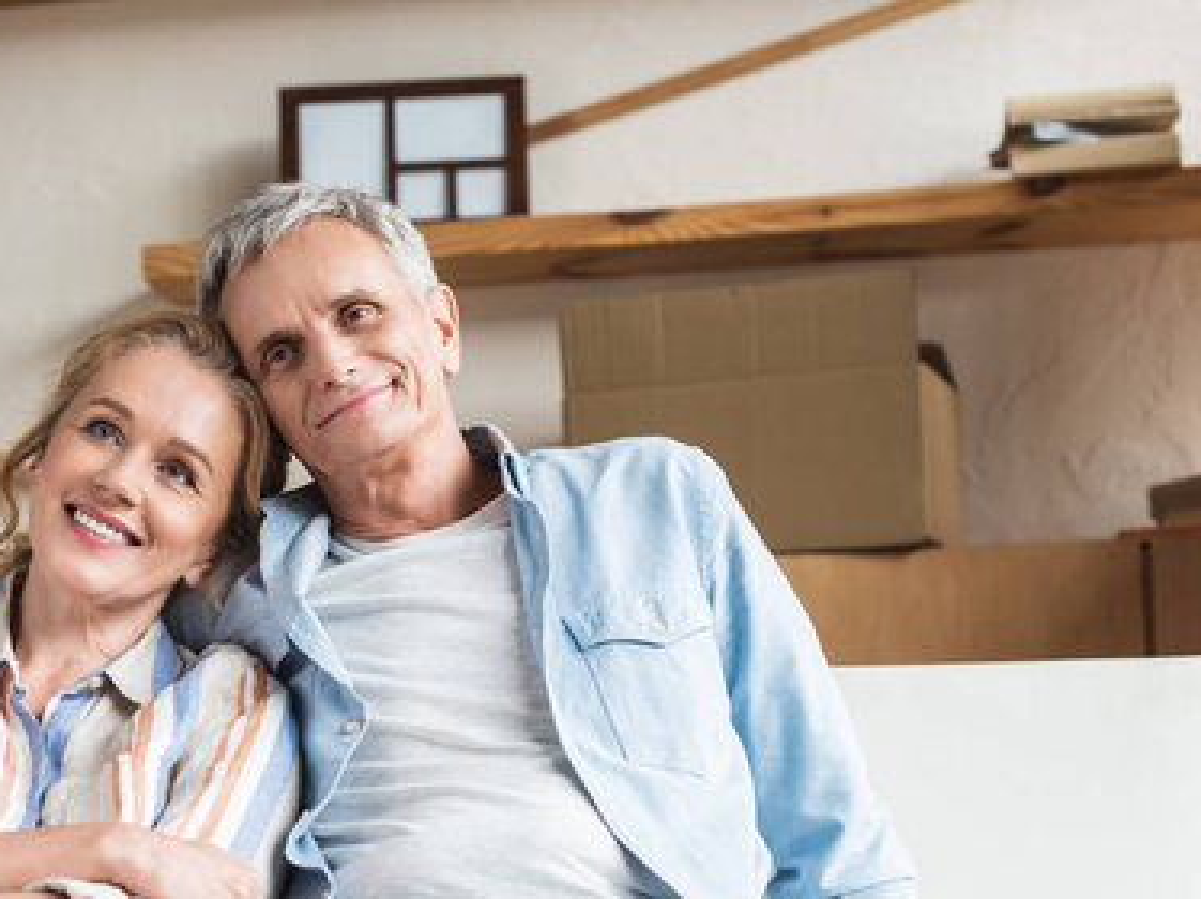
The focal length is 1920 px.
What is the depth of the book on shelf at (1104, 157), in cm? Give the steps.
Opposite edges: (1007, 164), (1180, 149)
Physical size ≈ 22.5 cm
Apparent size = √((1180 − 1007)² + (164 − 149)²) = 174 px
Distance from the camera = focal length × physical size / apparent size = 1920 × 22.5 / 174 = 248.3 cm
